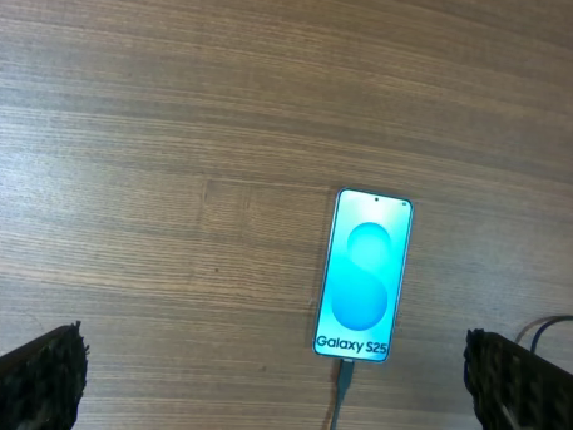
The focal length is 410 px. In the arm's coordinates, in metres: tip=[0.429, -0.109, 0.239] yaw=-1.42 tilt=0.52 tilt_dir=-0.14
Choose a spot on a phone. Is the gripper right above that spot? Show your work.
Phone: pixel (373, 220)
Spot straight below the gripper: (233, 258)
Gap right in the picture ≈ 0.121 m
Gap up in the picture ≈ 0.034 m
Picture right, in the arm's axes = (cos(yaw), sin(yaw)) = (cos(-1.42), sin(-1.42)) = (0.150, -0.989)
Picture up, in the arm's axes = (-sin(yaw), cos(yaw)) = (0.989, 0.150)
Move = gap right · picture right + gap up · picture up = 0.121 · (0.150, -0.989) + 0.034 · (0.989, 0.150) = (0.052, -0.115) m
Goal = tip + move = (0.429, -0.109) + (0.052, -0.115) = (0.481, -0.224) m
Length of the move = √(0.052² + (-0.115)²) = 0.126 m
Lined up (within 0.02 m)? 0.126 ≥ 0.02, so no
